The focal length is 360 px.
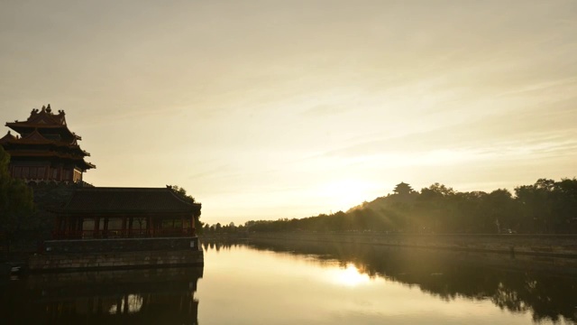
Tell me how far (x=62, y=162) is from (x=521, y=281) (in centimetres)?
5327

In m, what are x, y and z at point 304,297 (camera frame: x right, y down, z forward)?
(0.97, 8.26, 21.92)

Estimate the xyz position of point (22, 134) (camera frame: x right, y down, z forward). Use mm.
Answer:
(-36209, -3750, 48781)

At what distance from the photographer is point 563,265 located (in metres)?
32.4

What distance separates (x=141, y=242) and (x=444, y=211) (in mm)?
50535

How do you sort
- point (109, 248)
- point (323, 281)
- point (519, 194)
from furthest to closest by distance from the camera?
point (519, 194) → point (109, 248) → point (323, 281)

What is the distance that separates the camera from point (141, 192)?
40969 mm

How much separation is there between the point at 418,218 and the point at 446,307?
179 ft

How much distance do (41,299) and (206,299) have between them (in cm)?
956

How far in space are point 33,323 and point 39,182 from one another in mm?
36555

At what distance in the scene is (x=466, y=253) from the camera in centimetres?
4722

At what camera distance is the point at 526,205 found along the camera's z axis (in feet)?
168

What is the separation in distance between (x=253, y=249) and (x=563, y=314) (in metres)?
64.8

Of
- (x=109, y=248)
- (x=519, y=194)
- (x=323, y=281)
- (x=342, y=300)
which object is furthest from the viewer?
(x=519, y=194)

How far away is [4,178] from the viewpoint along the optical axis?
30438mm

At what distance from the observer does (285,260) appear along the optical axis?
47.8m

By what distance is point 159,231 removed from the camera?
121 ft

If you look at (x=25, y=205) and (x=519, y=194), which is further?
(x=519, y=194)

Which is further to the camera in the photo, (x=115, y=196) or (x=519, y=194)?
(x=519, y=194)

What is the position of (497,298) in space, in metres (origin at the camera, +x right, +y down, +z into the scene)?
(12.06, 7.84, 20.67)

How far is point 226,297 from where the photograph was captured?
21922 mm

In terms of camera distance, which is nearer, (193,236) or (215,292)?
(215,292)

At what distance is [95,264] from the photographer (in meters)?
33.9
